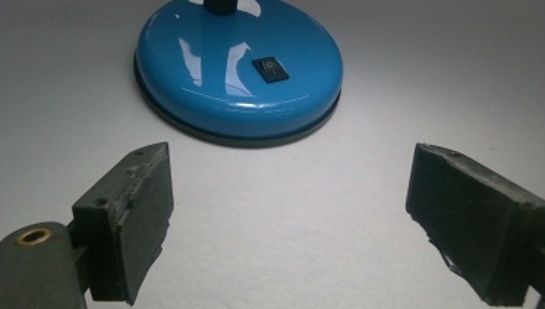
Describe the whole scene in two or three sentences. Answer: Two dark gripper jaws reach in from the left and right edges, open over a pale, plain surface. Beyond them sits a glossy blue round base with a small black switch on top and a dark post rising from it out of view.
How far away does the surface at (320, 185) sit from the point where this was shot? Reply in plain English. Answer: It's 0.176 m away.
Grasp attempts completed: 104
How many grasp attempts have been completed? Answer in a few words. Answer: 104 grasp attempts
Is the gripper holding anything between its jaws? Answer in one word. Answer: No
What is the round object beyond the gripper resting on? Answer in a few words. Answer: A pale, flat surface
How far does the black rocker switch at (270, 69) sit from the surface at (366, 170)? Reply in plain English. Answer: Close to 0.082 m.
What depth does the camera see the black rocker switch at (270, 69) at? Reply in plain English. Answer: It's roughly 0.189 m from the lens.
